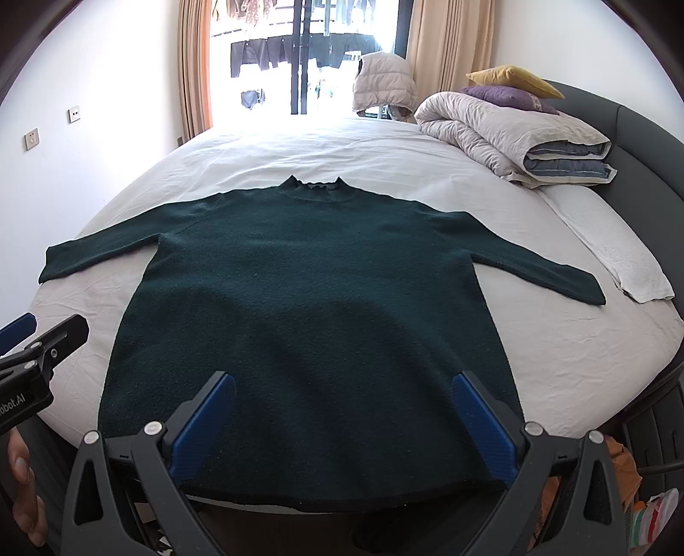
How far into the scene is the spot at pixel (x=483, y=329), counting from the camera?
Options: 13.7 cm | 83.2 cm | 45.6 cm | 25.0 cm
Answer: 25.0 cm
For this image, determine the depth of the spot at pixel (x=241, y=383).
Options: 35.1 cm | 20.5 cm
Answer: 20.5 cm
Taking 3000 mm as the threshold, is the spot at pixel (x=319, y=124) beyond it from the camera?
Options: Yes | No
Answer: No
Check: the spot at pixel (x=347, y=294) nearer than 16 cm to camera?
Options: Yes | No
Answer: No
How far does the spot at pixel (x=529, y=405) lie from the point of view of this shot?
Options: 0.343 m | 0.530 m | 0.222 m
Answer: 0.222 m
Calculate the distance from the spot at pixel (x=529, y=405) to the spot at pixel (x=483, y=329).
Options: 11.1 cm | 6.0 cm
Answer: 11.1 cm
